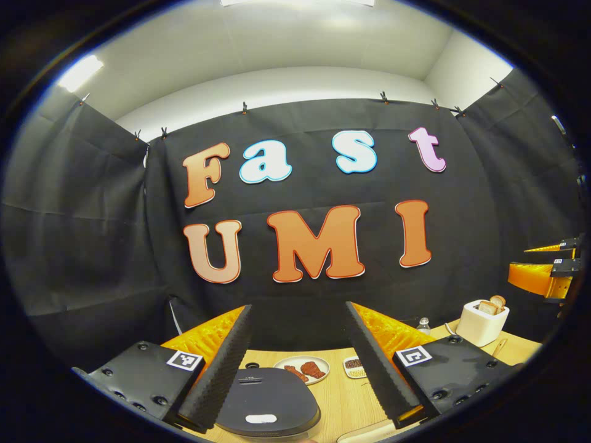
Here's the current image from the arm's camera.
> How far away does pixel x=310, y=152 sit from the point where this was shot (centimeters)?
82.0 centimeters
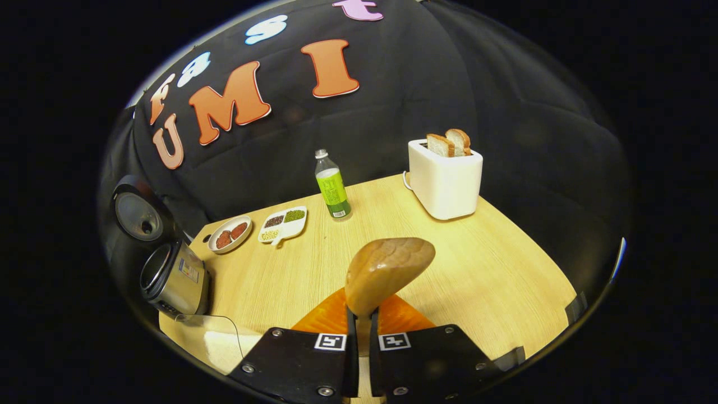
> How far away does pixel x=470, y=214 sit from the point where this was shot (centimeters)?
35.5 centimeters
